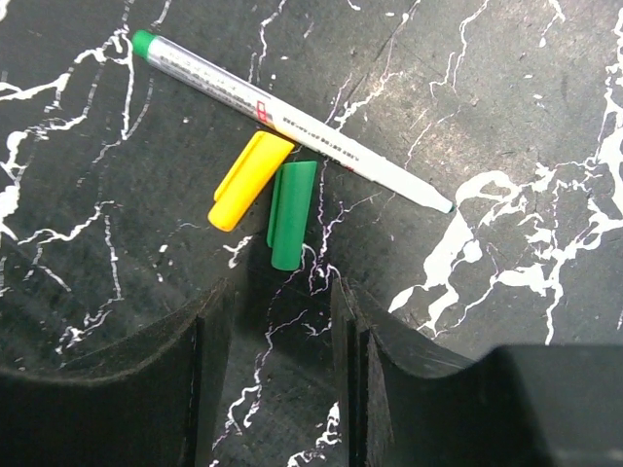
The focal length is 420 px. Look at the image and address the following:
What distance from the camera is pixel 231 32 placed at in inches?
6.04

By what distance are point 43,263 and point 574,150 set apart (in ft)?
0.710

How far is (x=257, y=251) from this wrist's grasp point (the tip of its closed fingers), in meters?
0.026

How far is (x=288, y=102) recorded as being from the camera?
157 millimetres

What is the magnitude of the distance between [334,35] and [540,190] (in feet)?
0.307

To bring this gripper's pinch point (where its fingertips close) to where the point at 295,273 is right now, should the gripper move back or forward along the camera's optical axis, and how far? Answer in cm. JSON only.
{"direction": "forward", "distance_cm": 2.1}

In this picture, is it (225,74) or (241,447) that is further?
(241,447)

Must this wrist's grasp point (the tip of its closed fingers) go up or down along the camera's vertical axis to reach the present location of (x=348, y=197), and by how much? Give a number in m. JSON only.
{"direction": "up", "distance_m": 0.033}

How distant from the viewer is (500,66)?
148 mm

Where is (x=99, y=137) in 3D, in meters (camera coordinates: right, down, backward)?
(-0.084, -0.038, -0.166)

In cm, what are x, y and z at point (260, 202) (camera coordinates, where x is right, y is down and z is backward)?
(-2.0, -1.2, -16.5)

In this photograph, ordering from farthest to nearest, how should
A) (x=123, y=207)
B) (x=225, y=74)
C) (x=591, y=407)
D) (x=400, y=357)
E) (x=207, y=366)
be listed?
1. (x=123, y=207)
2. (x=225, y=74)
3. (x=207, y=366)
4. (x=400, y=357)
5. (x=591, y=407)

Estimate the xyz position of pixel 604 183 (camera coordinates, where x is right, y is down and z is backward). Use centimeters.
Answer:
(10.5, -1.8, -15.2)

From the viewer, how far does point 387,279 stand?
16.7cm

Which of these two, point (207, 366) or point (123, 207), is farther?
point (123, 207)

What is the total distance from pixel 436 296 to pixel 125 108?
0.142m

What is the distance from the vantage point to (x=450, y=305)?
16.7 cm

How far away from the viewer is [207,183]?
0.543 ft

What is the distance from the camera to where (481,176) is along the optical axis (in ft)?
0.511

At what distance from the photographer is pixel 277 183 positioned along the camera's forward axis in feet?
0.521

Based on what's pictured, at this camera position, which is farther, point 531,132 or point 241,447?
point 241,447

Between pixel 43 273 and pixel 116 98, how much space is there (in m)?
0.083

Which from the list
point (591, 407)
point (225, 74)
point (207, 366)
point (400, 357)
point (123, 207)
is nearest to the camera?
point (591, 407)

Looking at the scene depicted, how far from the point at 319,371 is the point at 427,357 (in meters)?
0.108

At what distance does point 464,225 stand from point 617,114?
0.063 m

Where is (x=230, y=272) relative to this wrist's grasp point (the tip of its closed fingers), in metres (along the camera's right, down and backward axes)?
(-0.023, -0.003, -0.024)

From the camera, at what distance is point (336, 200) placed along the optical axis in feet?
0.533
